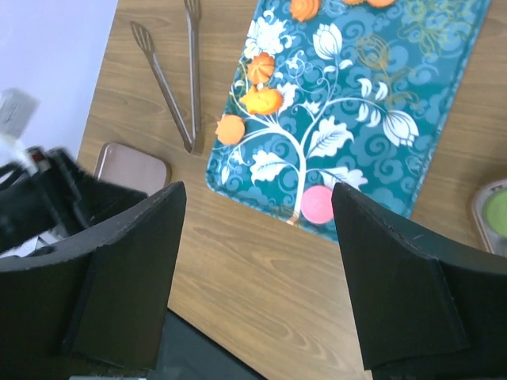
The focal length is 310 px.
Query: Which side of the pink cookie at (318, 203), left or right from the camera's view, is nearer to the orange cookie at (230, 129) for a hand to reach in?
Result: left
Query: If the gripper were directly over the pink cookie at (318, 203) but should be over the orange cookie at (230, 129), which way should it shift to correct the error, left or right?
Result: left
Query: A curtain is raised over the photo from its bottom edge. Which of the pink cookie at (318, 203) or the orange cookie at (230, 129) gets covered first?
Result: the pink cookie
